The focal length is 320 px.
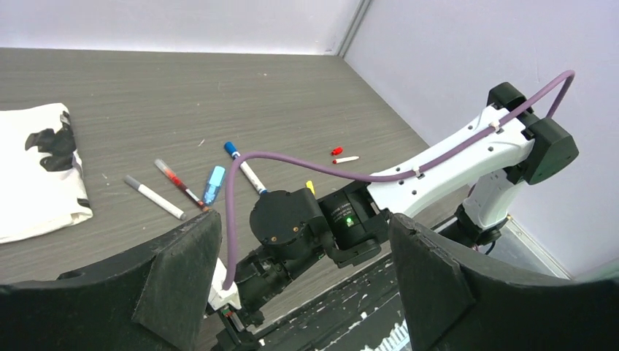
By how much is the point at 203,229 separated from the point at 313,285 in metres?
0.441

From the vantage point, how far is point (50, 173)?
458 millimetres

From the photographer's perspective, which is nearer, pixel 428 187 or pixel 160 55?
pixel 428 187

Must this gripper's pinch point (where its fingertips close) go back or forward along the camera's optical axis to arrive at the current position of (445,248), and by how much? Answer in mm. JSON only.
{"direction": "back", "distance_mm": 57}

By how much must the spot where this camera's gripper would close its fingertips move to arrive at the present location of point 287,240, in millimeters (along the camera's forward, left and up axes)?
(139, 18, -39)

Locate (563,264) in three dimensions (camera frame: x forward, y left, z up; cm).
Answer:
(80.7, -65.7, -22.4)

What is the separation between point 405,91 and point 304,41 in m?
0.379

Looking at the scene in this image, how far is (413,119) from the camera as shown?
104.2 centimetres

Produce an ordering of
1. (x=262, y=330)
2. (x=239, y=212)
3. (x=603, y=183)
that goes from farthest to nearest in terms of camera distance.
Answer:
(x=603, y=183)
(x=239, y=212)
(x=262, y=330)

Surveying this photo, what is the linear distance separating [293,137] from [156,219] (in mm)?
373

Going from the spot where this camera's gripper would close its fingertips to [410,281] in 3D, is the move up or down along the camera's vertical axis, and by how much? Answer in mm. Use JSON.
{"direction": "down", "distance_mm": 19}

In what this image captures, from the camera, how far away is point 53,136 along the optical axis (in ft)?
1.608

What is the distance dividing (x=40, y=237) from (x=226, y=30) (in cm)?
68.7

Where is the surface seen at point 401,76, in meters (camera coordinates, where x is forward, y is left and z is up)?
(1.040, -0.306, 0.334)

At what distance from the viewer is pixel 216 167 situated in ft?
1.957

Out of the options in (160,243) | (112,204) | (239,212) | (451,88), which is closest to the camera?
(160,243)

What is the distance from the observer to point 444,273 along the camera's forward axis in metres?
0.086

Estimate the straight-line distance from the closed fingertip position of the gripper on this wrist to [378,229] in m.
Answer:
0.215

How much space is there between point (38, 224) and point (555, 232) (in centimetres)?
107.4

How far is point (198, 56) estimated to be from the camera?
83.9 cm

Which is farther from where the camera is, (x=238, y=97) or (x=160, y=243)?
(x=238, y=97)

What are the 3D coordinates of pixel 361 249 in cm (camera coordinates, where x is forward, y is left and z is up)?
(35.0, -5.8, -8.0)

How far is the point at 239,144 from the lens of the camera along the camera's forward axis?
68.1 cm

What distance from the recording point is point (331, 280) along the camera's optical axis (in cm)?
54.6

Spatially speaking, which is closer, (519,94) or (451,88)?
(519,94)

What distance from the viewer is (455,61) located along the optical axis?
0.903m

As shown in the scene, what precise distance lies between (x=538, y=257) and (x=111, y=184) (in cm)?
98.4
